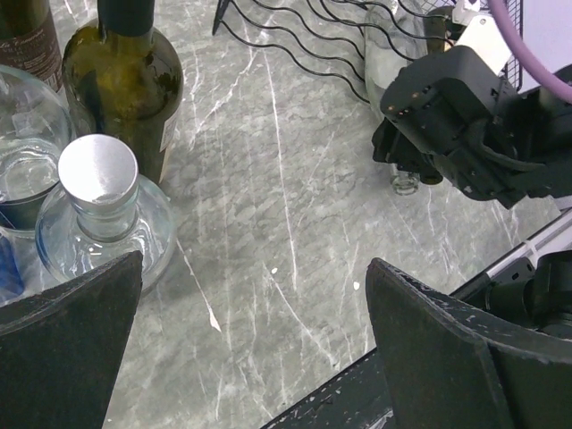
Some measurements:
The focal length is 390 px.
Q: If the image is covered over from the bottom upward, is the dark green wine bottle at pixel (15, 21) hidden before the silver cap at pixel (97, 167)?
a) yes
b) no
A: b
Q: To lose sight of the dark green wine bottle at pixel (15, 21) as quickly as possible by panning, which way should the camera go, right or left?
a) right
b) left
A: a
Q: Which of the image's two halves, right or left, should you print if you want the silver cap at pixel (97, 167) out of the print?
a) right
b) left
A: a
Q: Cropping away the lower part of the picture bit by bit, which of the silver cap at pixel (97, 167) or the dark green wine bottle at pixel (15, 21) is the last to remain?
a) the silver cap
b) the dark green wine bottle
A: b
